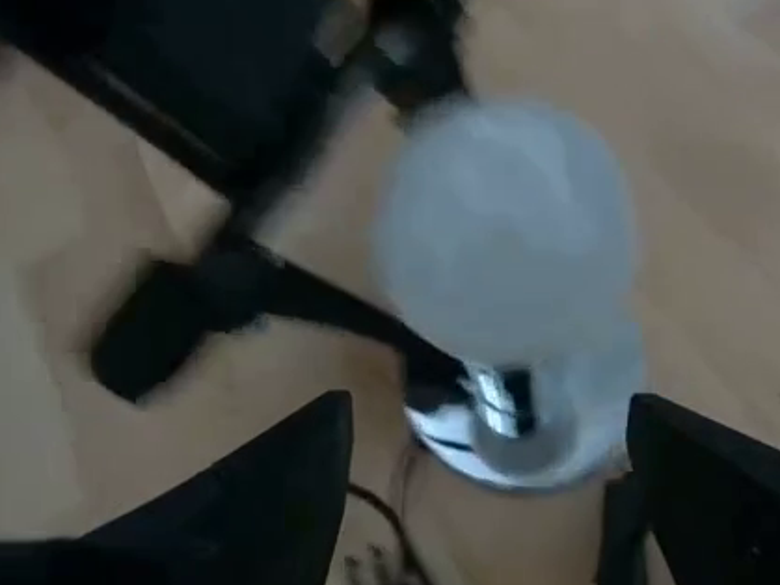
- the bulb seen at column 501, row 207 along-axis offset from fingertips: 1.8 centimetres
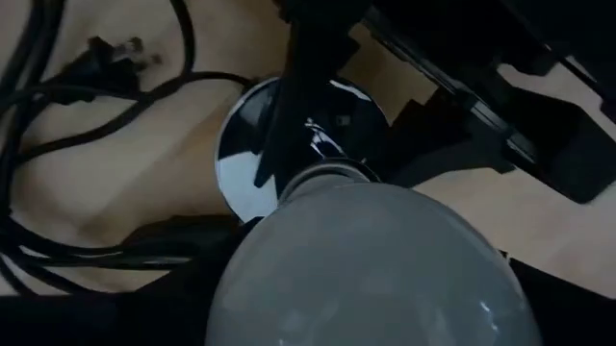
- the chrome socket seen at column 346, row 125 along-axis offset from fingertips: 5.3 centimetres
